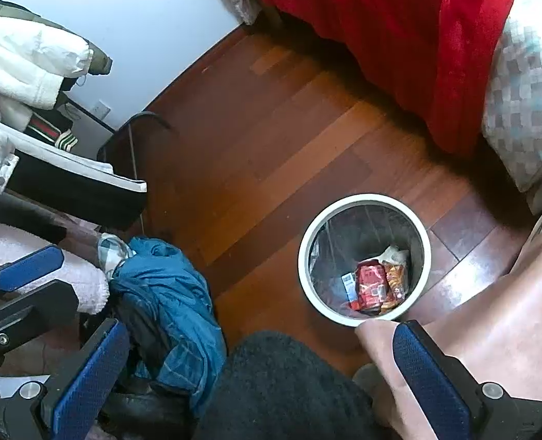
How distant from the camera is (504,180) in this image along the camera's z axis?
70.1cm

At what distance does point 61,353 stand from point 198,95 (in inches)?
50.02

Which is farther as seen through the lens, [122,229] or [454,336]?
[122,229]

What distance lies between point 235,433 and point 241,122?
3.679 feet

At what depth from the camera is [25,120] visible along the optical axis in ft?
2.422

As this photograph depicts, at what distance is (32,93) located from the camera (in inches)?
26.70

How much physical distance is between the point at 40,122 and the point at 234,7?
1.081 meters

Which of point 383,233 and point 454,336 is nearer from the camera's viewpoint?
point 454,336

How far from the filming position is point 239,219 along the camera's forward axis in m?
1.056

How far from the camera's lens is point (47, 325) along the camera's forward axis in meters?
0.100

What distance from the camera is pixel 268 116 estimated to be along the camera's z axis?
1177 mm

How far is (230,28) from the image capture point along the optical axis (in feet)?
4.776

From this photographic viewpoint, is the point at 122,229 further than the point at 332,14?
Yes

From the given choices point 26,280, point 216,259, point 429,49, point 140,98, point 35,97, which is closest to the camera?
point 26,280

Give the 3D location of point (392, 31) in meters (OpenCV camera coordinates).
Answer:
(0.285, -0.440, 0.607)

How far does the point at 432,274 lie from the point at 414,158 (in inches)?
13.46

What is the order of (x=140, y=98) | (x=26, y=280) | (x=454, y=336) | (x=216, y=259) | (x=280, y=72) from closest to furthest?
(x=26, y=280) → (x=454, y=336) → (x=216, y=259) → (x=280, y=72) → (x=140, y=98)

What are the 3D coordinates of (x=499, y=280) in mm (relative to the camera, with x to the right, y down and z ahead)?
(335, 84, 370)

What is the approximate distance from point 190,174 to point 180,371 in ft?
2.623

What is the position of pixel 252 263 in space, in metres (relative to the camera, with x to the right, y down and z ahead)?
(-0.057, 0.132, 0.970)

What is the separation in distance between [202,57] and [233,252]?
110.8 centimetres

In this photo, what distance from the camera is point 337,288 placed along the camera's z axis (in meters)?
0.693

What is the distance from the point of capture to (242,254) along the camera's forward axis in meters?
0.997
